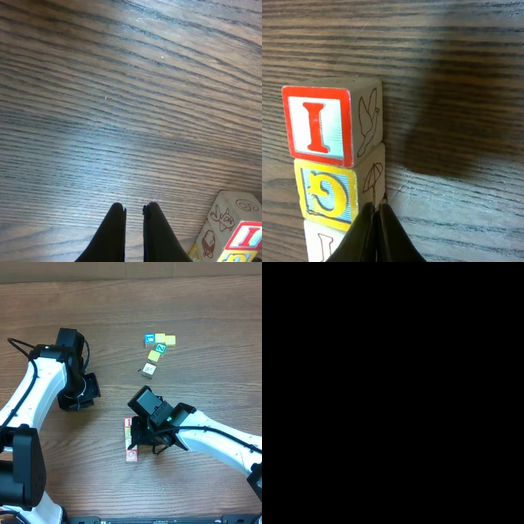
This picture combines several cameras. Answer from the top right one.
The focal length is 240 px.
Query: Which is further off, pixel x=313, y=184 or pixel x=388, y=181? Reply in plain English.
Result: Between pixel x=313, y=184 and pixel x=388, y=181, the one lying at greater depth is pixel x=388, y=181.
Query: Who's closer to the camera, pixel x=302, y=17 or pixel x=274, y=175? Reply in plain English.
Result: Of pixel x=274, y=175 and pixel x=302, y=17, the one nearer the lens is pixel x=302, y=17.
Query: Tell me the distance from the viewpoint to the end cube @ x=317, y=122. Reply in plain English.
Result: The end cube @ x=317, y=122 appears at a camera distance of 0.085 meters.
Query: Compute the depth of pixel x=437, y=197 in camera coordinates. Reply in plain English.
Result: The distance from the camera to pixel x=437, y=197 is 0.113 meters.
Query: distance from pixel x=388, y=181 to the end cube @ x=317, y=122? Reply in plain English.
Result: The distance of pixel x=388, y=181 from the end cube @ x=317, y=122 is about 0.051 meters.
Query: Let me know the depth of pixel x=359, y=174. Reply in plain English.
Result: Pixel x=359, y=174 appears at a camera distance of 0.089 meters.
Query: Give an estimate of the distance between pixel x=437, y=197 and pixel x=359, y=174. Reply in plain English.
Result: Going straight from pixel x=437, y=197 to pixel x=359, y=174 covers 0.044 meters.
